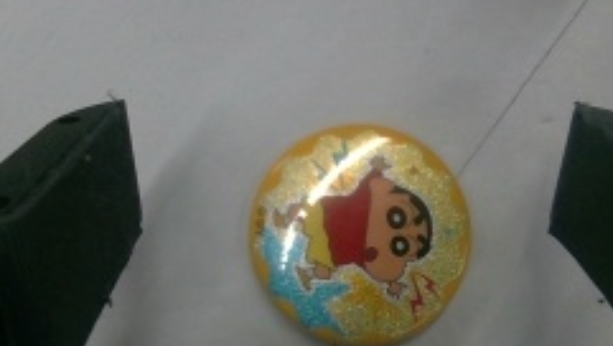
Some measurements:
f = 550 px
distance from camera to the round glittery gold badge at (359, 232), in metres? around 0.108 m
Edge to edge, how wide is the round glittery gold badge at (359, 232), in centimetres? around 4.3 cm
